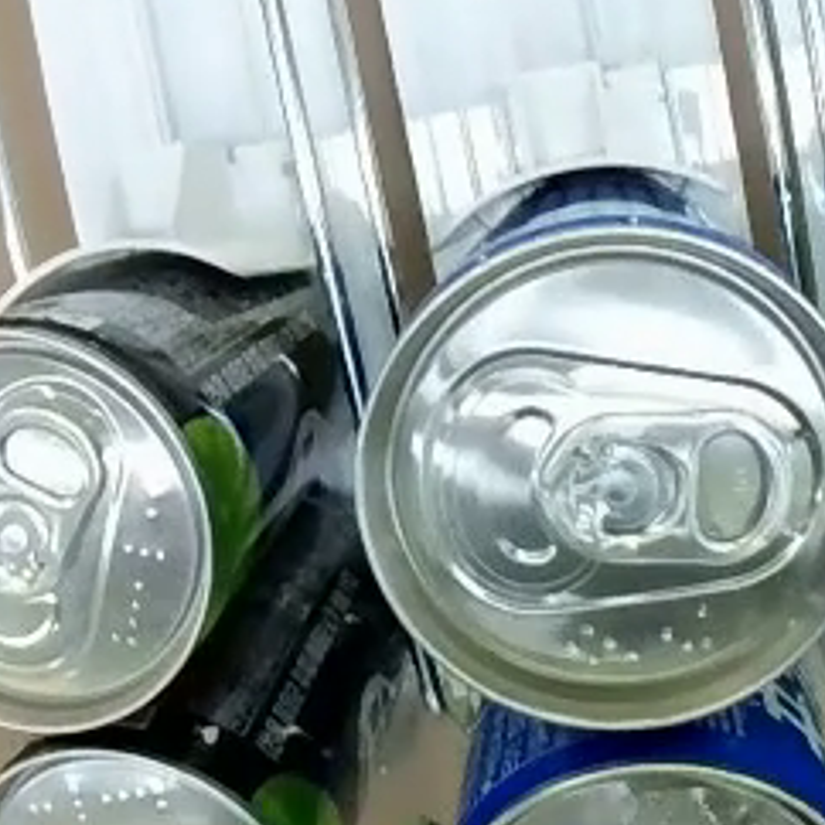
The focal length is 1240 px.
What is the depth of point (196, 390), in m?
0.146
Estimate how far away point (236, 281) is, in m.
0.192
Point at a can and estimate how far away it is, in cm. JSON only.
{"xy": [618, 451], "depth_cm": 11.7}
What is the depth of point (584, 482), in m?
0.118
